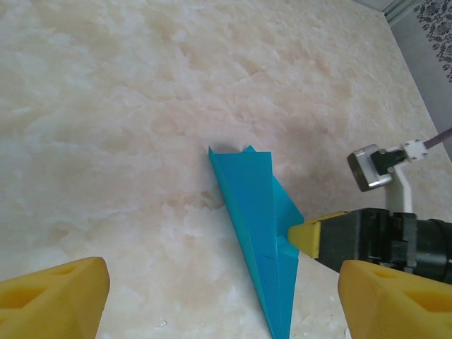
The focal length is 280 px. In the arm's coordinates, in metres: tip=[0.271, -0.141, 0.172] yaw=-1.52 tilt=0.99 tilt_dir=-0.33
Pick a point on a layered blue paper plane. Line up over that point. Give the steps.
Layered blue paper plane: pixel (263, 211)
Where the gripper would land: (124, 287)
Error right in the image ≈ 0.105 m
Error up in the image ≈ 0.067 m
Image right, in the arm's axes = (cos(yaw), sin(yaw)) = (cos(-1.52), sin(-1.52)) = (0.051, -0.999)
Image up, in the arm's axes = (-sin(yaw), cos(yaw)) = (0.999, 0.051)
Move = error right * image right + error up * image up = 0.105 * (0.051, -0.999) + 0.067 * (0.999, 0.051) = (0.072, -0.101) m
Target = tip + move = (0.271, -0.141) + (0.072, -0.101) = (0.343, -0.242) m
Distance to move = sqrt(0.072^2 + (-0.101)^2) = 0.124 m
Lined up already (within 0.02 m)? 0.124 >= 0.02, so no
